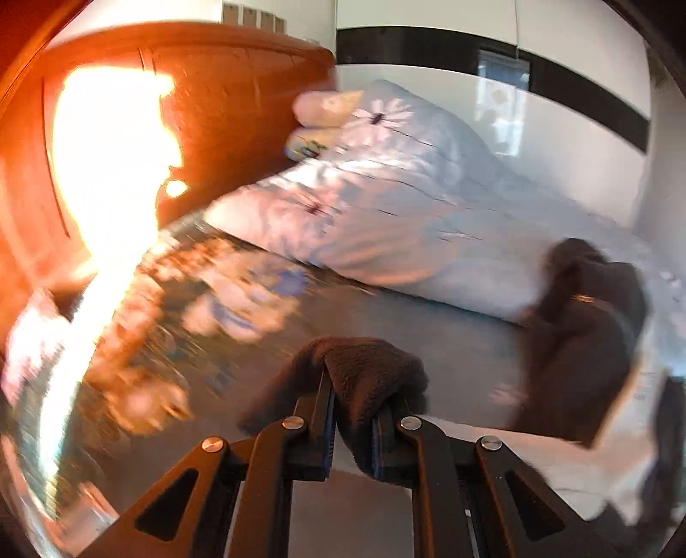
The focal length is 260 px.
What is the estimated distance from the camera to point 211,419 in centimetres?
21.2

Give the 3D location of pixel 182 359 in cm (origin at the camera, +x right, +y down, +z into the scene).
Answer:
(-19.3, 6.8, 26.1)

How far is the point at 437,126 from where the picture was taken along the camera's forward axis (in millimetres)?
643

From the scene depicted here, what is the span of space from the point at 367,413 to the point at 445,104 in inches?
63.14

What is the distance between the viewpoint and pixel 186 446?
0.186m

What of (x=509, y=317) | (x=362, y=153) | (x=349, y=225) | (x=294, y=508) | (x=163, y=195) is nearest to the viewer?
(x=294, y=508)

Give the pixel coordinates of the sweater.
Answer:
(579,344)

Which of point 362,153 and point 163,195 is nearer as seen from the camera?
point 163,195

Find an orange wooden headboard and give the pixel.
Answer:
(193, 128)

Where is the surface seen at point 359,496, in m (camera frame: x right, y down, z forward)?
(0.010, 0.158, 0.171)

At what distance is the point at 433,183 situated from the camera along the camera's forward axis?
1.884 feet

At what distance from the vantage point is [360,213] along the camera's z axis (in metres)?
0.405

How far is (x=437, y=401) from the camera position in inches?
9.50

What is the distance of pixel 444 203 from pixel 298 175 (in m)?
0.333

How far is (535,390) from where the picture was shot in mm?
234

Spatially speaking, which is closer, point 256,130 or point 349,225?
point 349,225

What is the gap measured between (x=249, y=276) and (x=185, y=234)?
0.246 metres

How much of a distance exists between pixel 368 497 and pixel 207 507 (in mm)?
177

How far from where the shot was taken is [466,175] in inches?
26.50
